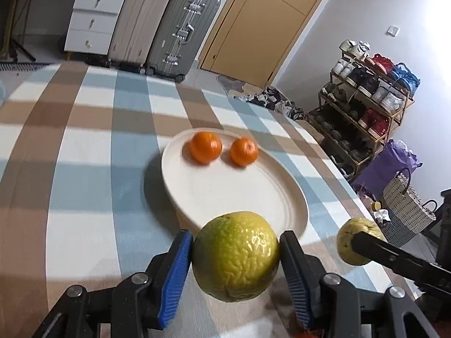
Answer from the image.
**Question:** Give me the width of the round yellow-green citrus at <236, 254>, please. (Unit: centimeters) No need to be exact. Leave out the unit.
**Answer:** 5

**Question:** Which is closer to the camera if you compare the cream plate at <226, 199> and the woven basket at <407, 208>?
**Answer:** cream plate

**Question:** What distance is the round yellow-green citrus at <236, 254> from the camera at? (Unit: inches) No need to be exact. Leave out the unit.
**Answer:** 4

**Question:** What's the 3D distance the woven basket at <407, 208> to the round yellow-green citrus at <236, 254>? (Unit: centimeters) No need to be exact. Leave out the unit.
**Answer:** 119

